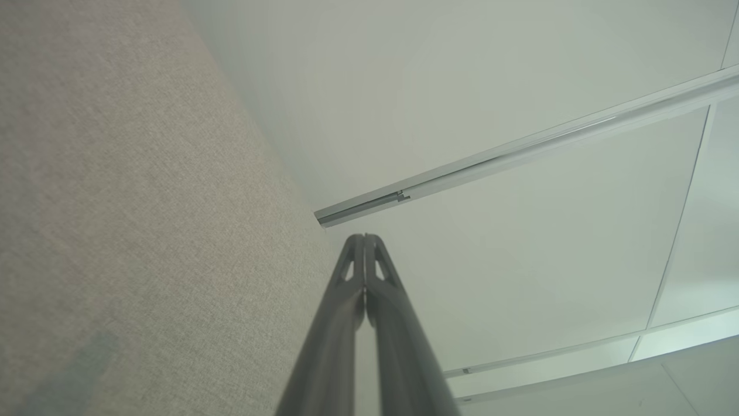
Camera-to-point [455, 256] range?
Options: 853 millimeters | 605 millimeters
853 millimeters
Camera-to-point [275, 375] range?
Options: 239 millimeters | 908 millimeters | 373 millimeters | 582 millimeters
239 millimeters
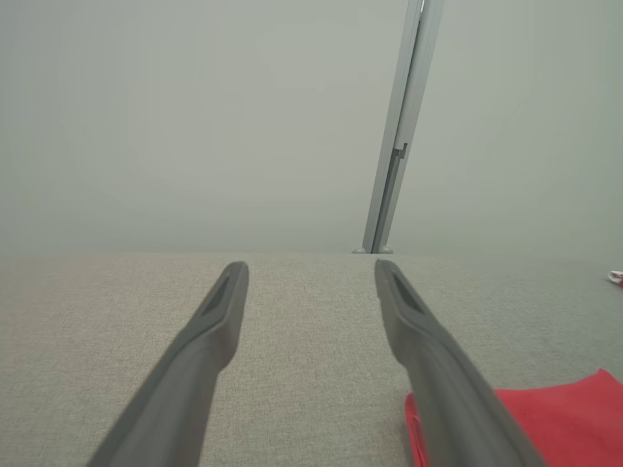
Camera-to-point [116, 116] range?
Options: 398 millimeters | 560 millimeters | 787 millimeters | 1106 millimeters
560 millimeters
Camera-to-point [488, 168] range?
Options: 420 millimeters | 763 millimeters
763 millimeters
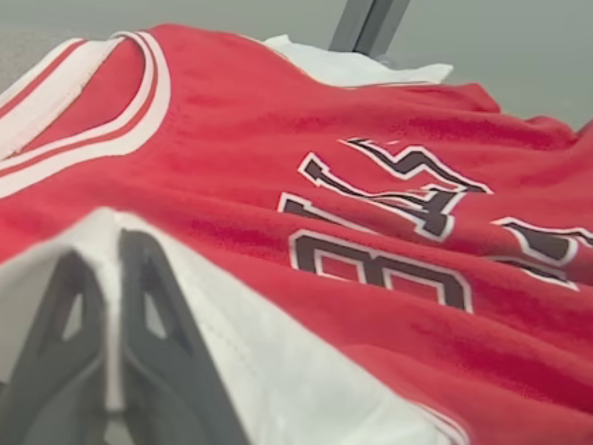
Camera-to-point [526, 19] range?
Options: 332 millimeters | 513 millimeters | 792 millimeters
792 millimeters
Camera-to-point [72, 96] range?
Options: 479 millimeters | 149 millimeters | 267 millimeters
267 millimeters
